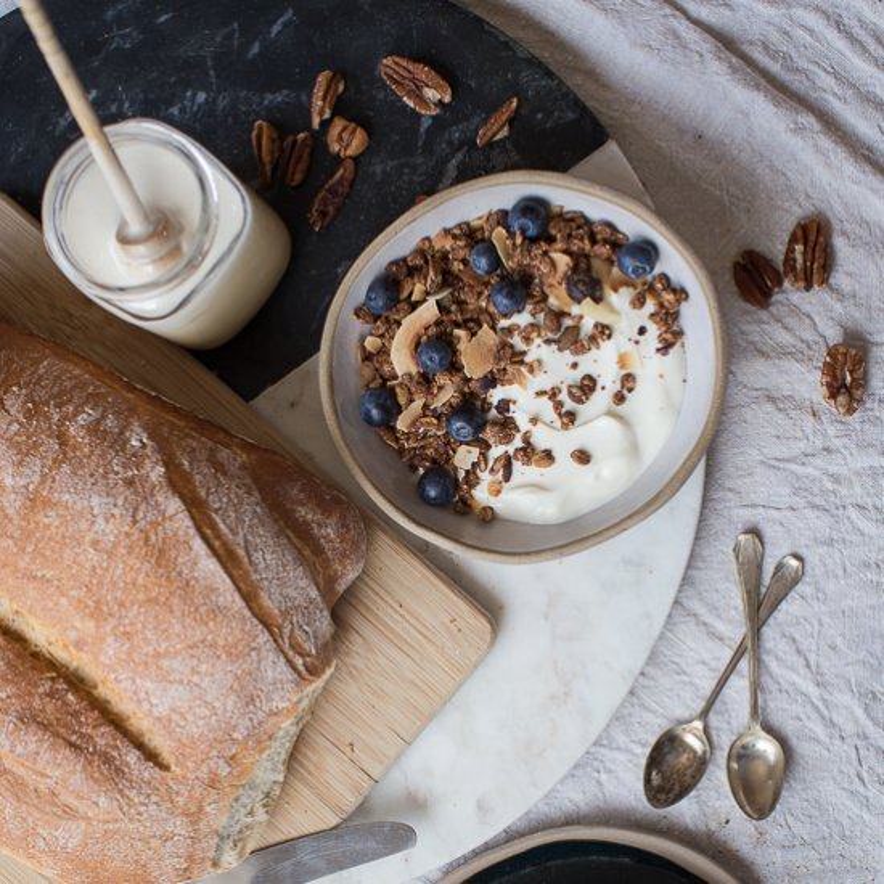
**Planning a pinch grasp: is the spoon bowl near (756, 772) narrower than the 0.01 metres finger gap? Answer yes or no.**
no

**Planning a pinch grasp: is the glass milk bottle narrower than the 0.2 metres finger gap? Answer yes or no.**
yes

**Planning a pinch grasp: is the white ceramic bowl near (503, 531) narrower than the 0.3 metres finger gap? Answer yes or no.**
yes

